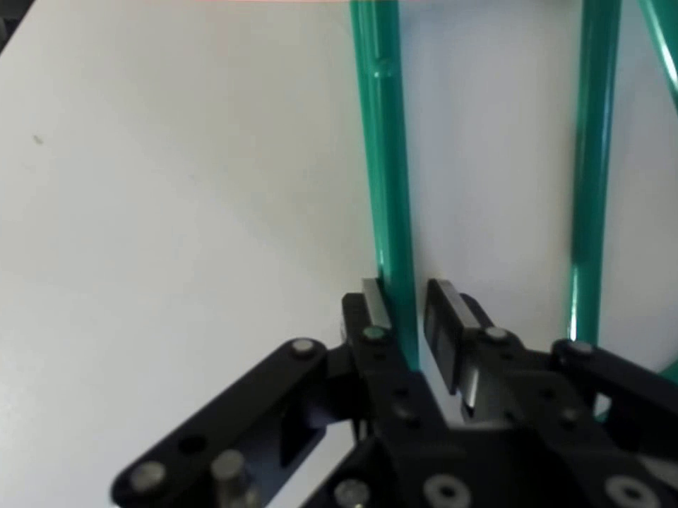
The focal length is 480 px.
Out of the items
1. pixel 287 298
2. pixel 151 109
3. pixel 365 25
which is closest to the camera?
pixel 365 25

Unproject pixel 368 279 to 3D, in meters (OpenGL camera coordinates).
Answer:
(0.010, -0.009, -0.165)

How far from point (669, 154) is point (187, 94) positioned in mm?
147

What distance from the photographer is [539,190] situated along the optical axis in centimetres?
15.4

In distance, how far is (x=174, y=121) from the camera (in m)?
0.153

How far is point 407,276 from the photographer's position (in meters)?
0.158

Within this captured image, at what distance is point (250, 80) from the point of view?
0.482 ft

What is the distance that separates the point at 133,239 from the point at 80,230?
0.066 feet

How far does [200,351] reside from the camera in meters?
0.187

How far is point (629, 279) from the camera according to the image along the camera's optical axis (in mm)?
163

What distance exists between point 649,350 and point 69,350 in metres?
0.218

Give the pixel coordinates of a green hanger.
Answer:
(390, 183)

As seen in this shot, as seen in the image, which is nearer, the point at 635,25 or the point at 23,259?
the point at 635,25

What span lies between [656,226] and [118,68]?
0.575 ft

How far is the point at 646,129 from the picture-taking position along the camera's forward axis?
14.7 centimetres

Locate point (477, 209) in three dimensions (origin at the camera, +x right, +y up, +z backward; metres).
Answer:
(0.044, 0.014, -0.157)

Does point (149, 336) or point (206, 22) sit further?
point (149, 336)

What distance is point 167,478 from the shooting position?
8.2cm
